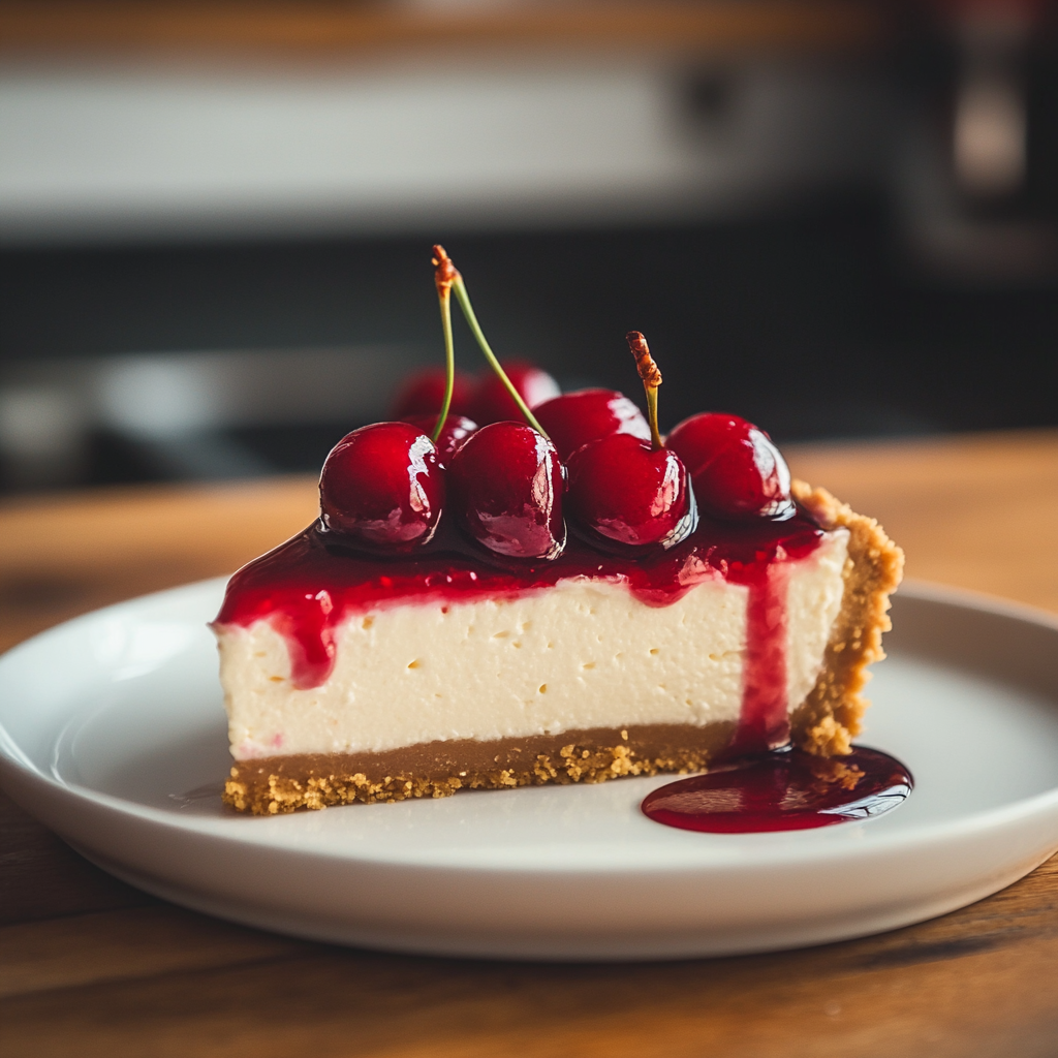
3D dist the graham cracker crust seen at (605, 746) to the glossy cherry seen at (510, 491): 5.2cm.
the cream cheese filling seen at (522, 664) z-depth: 32.9cm.
straight-line distance the cheesecake slice seen at (547, 657) to the cream cheese filling seen at (522, 664): 0.5cm.
camera range to the glossy cherry seen at (510, 491): 31.4cm.
viewer distance to the graham cracker crust seen at (605, 746): 33.4cm.
